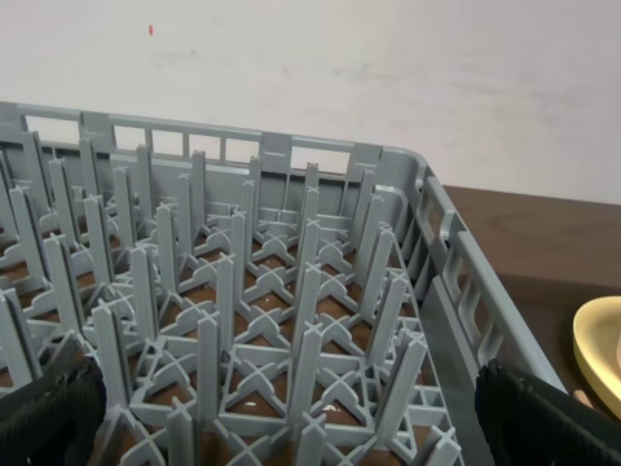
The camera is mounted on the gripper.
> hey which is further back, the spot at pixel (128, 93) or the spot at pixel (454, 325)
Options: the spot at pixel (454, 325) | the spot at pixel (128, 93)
the spot at pixel (128, 93)
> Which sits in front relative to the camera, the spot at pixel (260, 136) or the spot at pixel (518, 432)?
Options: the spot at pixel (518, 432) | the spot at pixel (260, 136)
the spot at pixel (518, 432)
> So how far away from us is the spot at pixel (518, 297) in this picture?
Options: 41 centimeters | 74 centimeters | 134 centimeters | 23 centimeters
41 centimeters
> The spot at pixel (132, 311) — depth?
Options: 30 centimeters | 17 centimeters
30 centimeters
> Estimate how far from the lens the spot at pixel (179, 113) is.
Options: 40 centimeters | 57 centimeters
57 centimeters
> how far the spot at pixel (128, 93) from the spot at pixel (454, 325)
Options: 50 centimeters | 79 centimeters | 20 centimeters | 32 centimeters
50 centimeters
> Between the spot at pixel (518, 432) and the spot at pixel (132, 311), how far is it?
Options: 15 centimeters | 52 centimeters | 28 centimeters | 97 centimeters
28 centimeters
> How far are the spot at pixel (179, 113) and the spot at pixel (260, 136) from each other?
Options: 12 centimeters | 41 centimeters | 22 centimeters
22 centimeters
